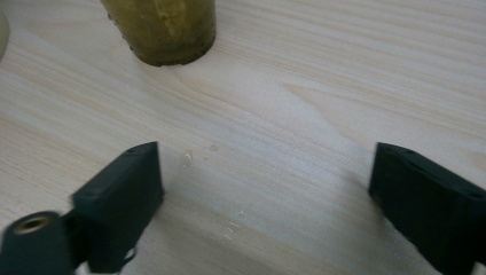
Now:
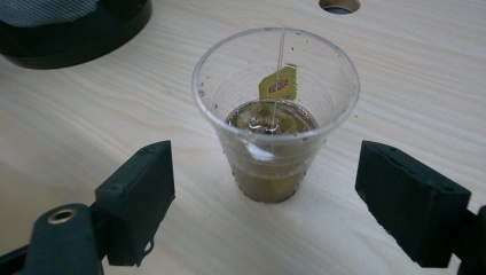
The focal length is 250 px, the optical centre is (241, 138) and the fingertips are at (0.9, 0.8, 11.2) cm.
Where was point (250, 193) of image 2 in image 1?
[146, 54]
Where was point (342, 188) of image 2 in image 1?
[266, 43]
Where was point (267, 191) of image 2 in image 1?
[161, 35]
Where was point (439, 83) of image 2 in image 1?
out of view
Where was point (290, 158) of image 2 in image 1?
out of view
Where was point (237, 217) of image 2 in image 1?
[131, 85]
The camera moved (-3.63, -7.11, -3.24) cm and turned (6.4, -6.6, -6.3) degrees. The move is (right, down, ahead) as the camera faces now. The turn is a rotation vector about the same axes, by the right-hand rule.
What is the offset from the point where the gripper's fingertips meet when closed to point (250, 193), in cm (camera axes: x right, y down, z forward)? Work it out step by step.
Match in image 1: (146, 54)
Lens distortion: small
Without the rotation = (146, 54) rotated by (-6.4, 6.6, 6.3) degrees = (188, 79)
Shift in y = 79 - 193 = -114 px
Pixels from centre = 79 - 138 = -59 px
Depth = (focal length × move down - pixels from centre × move ahead) / shift = (250 × (-7.11) - (-59) × (-3.24)) / (-114) = (-1777.5 - 191.16) / (-114) = -1968.66 / (-114) = 17.3 cm
Right of the camera = (x - centre x) × depth / focal length = (250 - 241) × 17.3 / 250 = 0.6 cm
Down from the camera = (y - centre y) × depth / focal length = (193 - 138) × 17.3 / 250 = 3.8 cm
From the fingertips = (right, down, depth) - fingertips = (0.6, 3.8, 17.3) - (0.9, 0.8, 11.2) = (-0.3, 3.0, 6.1) cm
Would closing now pinch that exact spot? no
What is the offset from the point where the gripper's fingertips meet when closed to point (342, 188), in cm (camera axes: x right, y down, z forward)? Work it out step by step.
Match in image 1: (266, 43)
Lens distortion: small
Without the rotation = (266, 43) rotated by (-6.4, 6.6, 6.3) degrees = (303, 77)
Shift in y = 77 - 188 = -111 px
Pixels from centre = 77 - 138 = -61 px
Depth = (focal length × move down - pixels from centre × move ahead) / shift = (250 × (-7.11) - (-61) × (-3.24)) / (-111) = (-1777.5 - 197.64) / (-111) = -1975.14 / (-111) = 17.8 cm
Right of the camera = (x - centre x) × depth / focal length = (342 - 241) × 17.8 / 250 = 7.2 cm
Down from the camera = (y - centre y) × depth / focal length = (188 - 138) × 17.8 / 250 = 3.6 cm
From the fingertips = (right, down, depth) - fingertips = (7.2, 3.6, 17.8) - (0.9, 0.8, 11.2) = (6.3, 2.8, 6.6) cm
Would closing now pinch that exact spot? no
